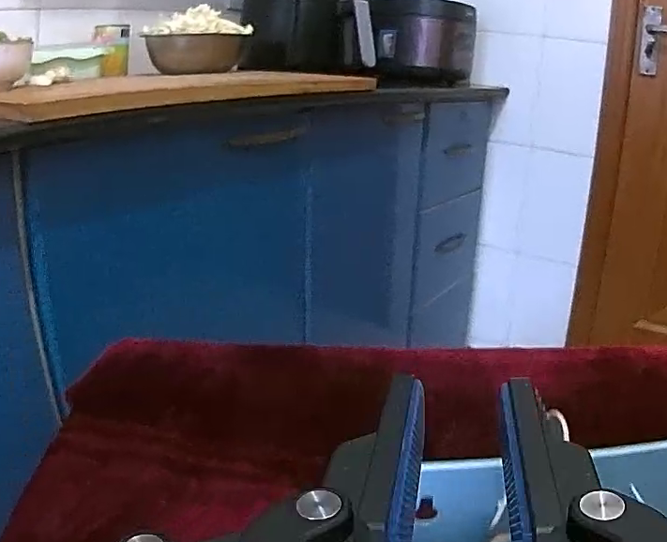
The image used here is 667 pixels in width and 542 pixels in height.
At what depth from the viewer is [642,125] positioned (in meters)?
1.24

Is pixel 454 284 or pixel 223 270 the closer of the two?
pixel 223 270

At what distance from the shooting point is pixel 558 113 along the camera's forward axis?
136.2 centimetres

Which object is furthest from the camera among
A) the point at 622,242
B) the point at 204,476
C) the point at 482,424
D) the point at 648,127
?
the point at 622,242

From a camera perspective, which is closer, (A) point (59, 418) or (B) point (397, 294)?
(A) point (59, 418)

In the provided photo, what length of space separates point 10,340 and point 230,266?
1.102 ft

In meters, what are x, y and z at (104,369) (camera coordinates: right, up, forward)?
(-0.196, -0.083, 0.459)

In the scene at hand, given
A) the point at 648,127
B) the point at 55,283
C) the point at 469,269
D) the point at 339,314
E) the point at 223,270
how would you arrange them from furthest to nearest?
the point at 469,269 > the point at 648,127 > the point at 339,314 > the point at 223,270 > the point at 55,283

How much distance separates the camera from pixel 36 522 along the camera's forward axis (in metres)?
0.29

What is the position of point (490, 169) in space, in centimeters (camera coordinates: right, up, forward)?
(42.0, 27.7, 151.4)

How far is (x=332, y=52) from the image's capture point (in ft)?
3.67

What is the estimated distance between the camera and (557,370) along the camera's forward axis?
0.47 m

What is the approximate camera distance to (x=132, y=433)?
0.38 m

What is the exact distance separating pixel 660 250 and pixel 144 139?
4.090 ft

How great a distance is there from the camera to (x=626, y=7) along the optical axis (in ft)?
3.85

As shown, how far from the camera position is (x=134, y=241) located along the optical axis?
2.118 feet

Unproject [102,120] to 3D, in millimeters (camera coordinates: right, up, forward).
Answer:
(-244, 148, 553)

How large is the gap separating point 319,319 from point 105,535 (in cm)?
72.8

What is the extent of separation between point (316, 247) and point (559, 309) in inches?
34.43

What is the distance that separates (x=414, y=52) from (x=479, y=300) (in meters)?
0.74

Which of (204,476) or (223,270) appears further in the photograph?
(223,270)

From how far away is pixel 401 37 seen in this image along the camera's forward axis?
4.183ft

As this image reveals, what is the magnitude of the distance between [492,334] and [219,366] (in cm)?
130.9
